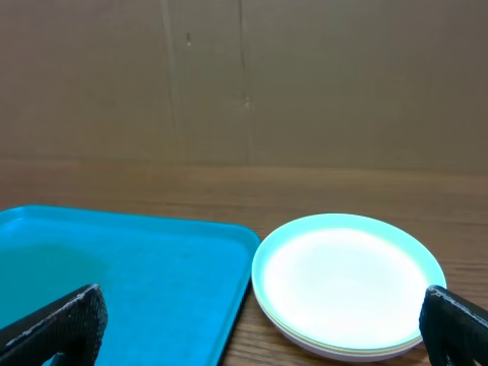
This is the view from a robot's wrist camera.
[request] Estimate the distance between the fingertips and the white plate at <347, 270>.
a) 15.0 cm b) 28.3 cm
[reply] b
